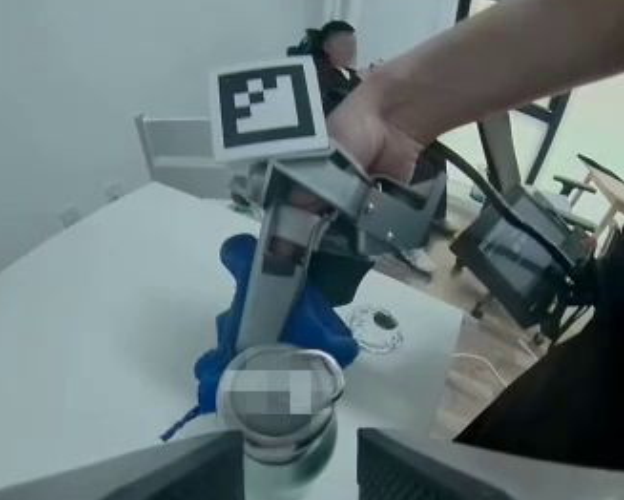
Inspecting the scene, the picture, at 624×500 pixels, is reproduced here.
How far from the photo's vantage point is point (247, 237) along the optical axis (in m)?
0.22

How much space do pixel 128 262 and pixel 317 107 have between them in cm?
33.9

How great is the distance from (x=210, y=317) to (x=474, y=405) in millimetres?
1172

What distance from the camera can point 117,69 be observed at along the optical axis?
108.3cm

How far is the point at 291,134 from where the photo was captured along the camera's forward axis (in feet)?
0.50

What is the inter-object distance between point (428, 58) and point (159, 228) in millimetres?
412

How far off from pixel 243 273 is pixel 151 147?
0.68m

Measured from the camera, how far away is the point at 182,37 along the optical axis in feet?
4.28

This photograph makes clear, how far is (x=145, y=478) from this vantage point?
0.06 m

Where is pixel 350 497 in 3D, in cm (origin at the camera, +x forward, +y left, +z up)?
(17.3, -3.2, -18.8)

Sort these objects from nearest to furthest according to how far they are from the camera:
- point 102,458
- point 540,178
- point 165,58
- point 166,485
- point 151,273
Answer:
point 166,485 < point 102,458 < point 151,273 < point 165,58 < point 540,178

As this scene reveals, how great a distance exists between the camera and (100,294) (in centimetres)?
30.7

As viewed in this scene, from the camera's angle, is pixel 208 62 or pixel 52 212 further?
pixel 208 62

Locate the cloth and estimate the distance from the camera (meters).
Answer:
(321, 334), 0.183 meters

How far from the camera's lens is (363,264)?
0.752ft

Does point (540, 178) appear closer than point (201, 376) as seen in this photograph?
No

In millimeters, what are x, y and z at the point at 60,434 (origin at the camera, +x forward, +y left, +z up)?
(174, 229, -161)

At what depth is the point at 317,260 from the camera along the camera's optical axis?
0.22 meters

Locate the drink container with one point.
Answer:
(283, 403)
